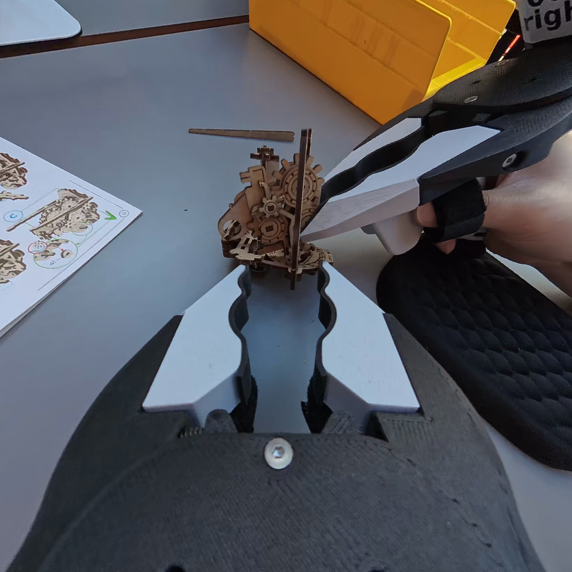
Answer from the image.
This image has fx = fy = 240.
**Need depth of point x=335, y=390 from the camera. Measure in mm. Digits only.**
69

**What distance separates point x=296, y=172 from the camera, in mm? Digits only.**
121

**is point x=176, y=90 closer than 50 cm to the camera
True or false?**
true

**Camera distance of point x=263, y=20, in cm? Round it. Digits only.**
33

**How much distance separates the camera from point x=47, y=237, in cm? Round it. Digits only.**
16

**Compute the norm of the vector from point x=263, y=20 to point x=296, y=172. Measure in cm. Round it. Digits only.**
37

